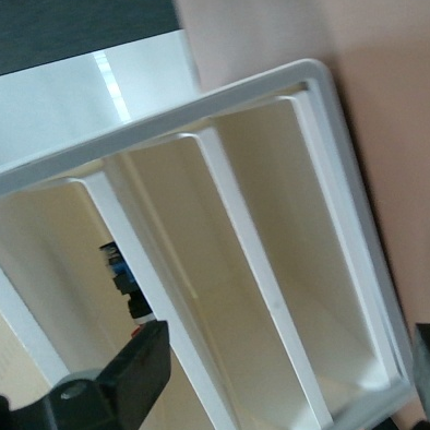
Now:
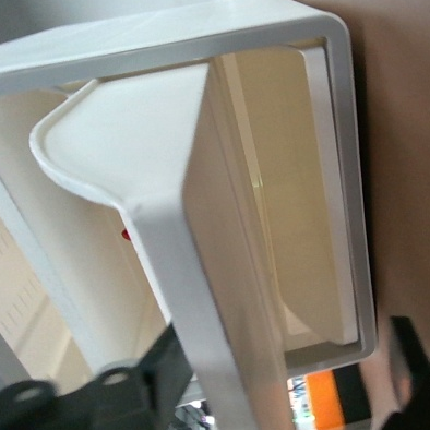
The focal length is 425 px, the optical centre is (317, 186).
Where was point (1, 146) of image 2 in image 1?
[6, 254]
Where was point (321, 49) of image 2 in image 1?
[304, 92]
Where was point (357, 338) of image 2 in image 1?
[397, 375]
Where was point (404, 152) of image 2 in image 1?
[414, 143]
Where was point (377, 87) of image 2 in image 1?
[366, 107]
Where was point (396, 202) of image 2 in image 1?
[414, 197]
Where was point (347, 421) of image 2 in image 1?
out of view
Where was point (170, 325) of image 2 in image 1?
on the gripper
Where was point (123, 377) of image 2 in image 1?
on the gripper
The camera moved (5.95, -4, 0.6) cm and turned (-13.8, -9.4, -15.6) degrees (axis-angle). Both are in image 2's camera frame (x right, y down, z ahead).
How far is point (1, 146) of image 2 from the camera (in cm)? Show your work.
Same point in image 1: (6, 254)
Lens distortion: small
Corrected for the turn = (6, 254) rotated by (13.8, 9.4, 15.6) degrees = (106, 80)
Shift in x = 106 - 1 = 105 px
Pixels from centre = 106 - 317 = -211 px
Depth = (focal length · move right - pixels from centre · move ahead) / shift = (425 · 5.95 - (-211) · 0.6) / 105 = (2528.75 - (-126.6)) / 105 = 2655.35 / 105 = 25.3 cm
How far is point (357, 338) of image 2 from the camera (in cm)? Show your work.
Same point in image 1: (397, 375)
Lens distortion: small
Corrected for the turn = (397, 375) rotated by (13.8, 9.4, 15.6) degrees = (423, 290)
Shift in x = 423 - 357 = 66 px
Pixels from centre = 423 - 317 = 106 px
Depth = (focal length · move right - pixels from centre · move ahead) / shift = (425 · 5.95 - 106 · 0.6) / 66 = (2528.75 - 63.6) / 66 = 2465.15 / 66 = 37.4 cm
